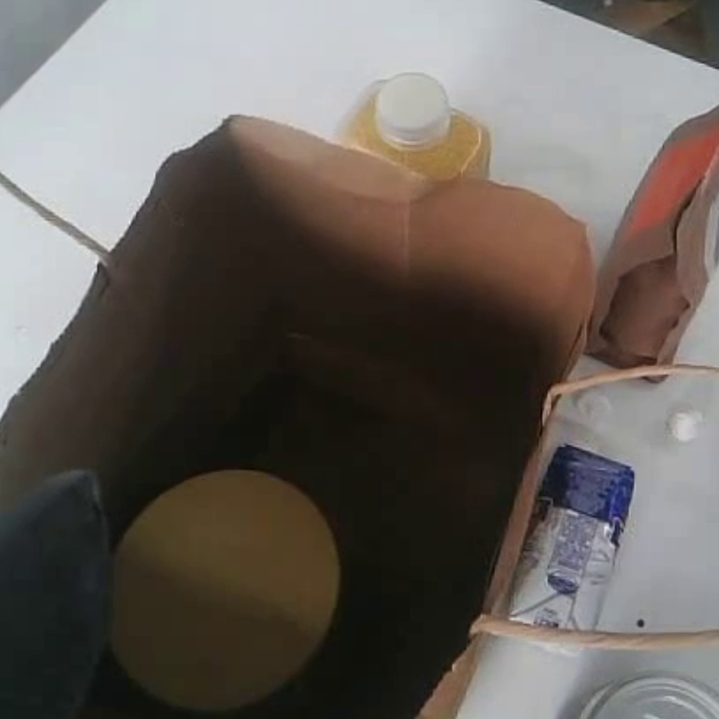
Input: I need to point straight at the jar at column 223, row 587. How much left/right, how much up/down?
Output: Left by 86 mm / down by 156 mm
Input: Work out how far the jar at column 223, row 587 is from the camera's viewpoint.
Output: 345 mm
